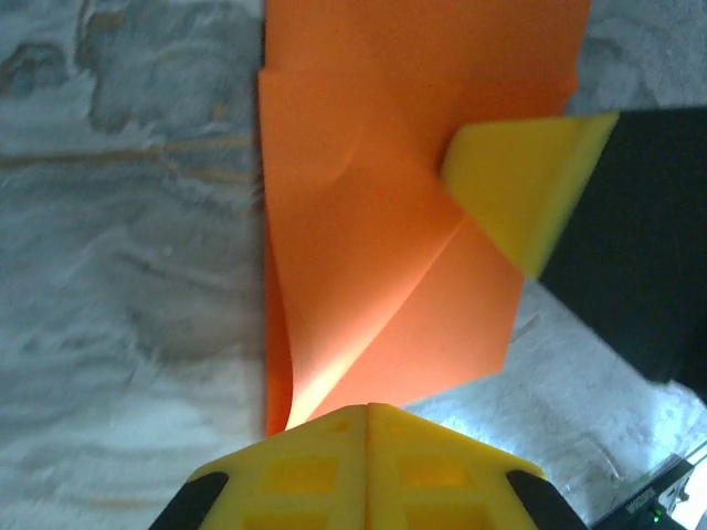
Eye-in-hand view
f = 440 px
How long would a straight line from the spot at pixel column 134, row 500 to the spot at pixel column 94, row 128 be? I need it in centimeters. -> 8.3 centimeters.
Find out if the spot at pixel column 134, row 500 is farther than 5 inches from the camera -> No.
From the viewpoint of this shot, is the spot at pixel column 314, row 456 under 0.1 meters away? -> Yes.
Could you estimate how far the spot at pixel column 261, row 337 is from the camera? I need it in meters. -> 0.103 meters.
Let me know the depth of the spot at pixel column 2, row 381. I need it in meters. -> 0.077 meters.
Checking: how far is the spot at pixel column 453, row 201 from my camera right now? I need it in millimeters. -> 120 millimeters.
